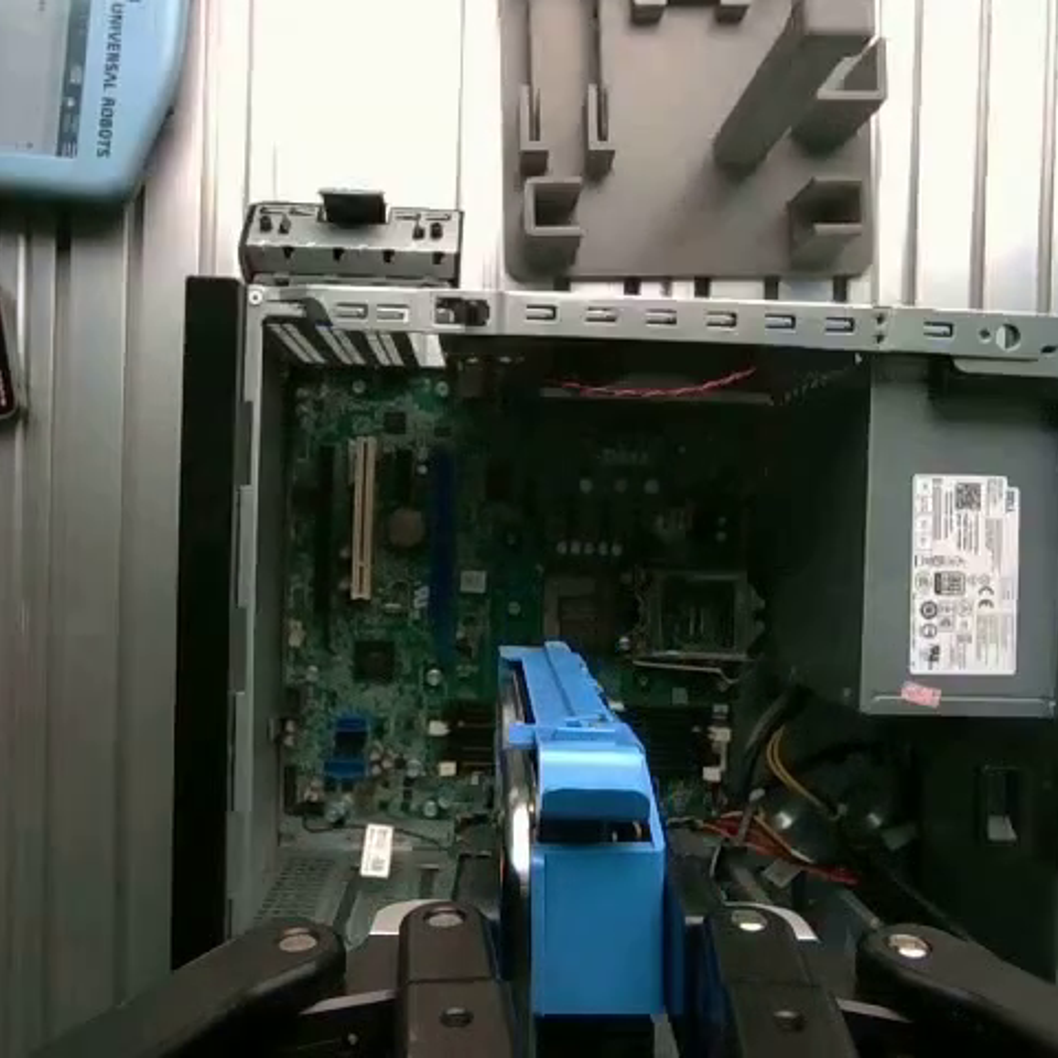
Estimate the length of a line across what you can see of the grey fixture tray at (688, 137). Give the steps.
Real span ≈ 20.5 cm
Edge pixels: (508, 141), (869, 141)
Span in the image = 869 - 508 = 361 px
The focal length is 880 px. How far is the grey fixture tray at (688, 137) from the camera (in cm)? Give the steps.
Depth = focal length · real span / span in the image = 880 · 20.5 / 361 = 50.0 cm
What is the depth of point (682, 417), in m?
0.473
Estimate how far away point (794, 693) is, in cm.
46.6
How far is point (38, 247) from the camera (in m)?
0.480
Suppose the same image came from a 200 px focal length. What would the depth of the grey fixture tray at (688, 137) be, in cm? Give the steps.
Depth = focal length · real span / span in the image = 200 · 20.5 / 361 = 11.4 cm
